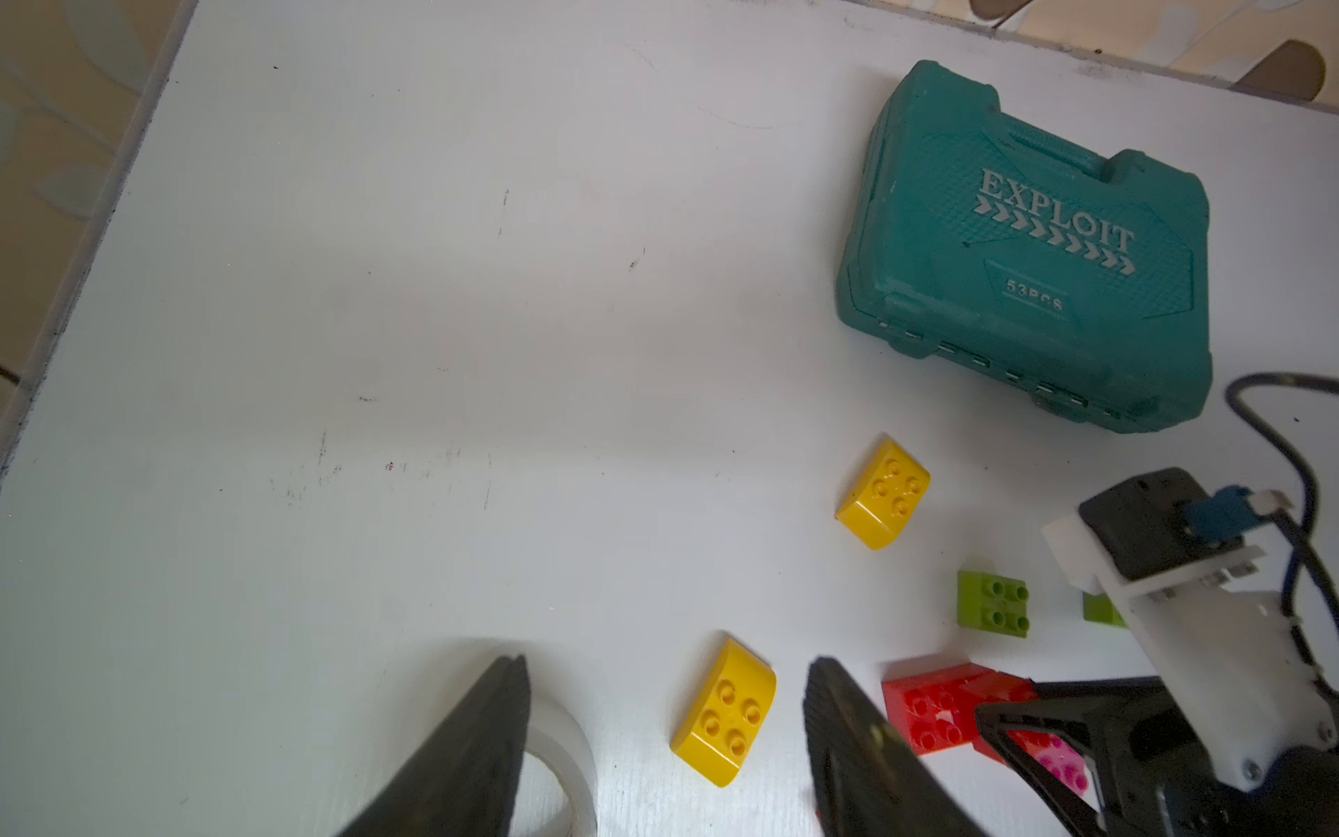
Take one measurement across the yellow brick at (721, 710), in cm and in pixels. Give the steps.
Actual span ≈ 3.5 cm
Opposite edges: (697, 697), (758, 730)
Span in pixels = sqrt((758 - 697)^2 + (730 - 697)^2) = 69 px
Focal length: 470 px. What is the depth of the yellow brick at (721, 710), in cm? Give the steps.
Depth = focal length * actual span / span in pixels = 470 * 3.5 / 69 = 23.8 cm
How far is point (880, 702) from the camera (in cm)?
27.8
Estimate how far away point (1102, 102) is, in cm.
43.0
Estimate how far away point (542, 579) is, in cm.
26.6
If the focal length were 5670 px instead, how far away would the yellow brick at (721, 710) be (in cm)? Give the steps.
Depth = focal length * actual span / span in pixels = 5670 * 3.5 / 69 = 287.6 cm
